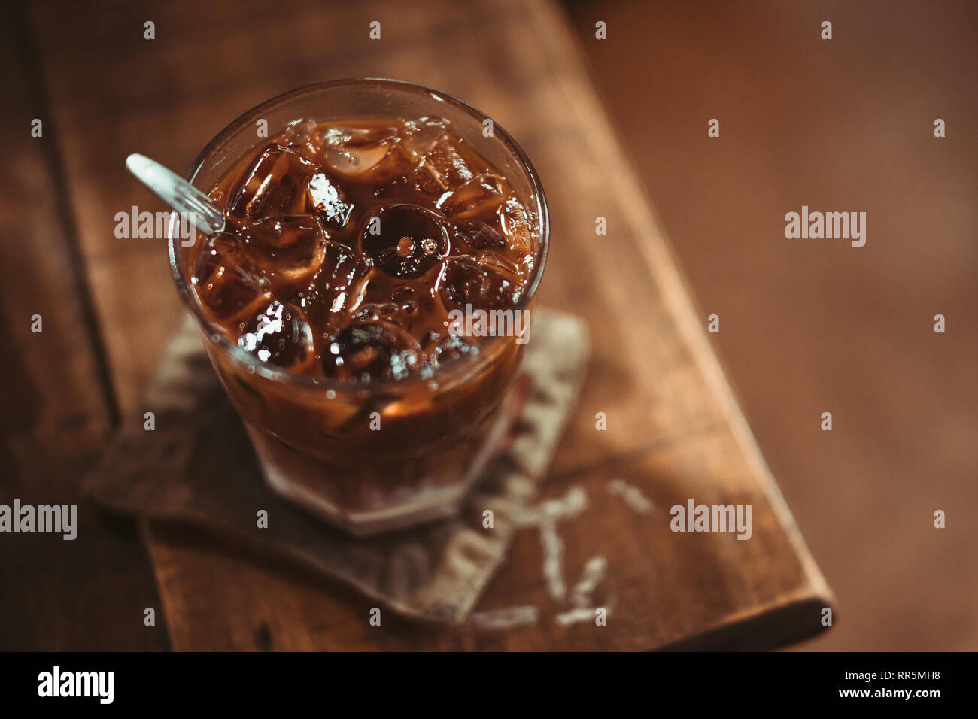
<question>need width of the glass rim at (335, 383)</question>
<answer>The glass rim at (335, 383): about 8.5 cm.</answer>
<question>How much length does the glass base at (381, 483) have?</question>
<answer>Somewhere around 5.7 cm.</answer>
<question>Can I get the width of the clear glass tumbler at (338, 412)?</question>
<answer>Around 7.6 cm, I'd say.</answer>
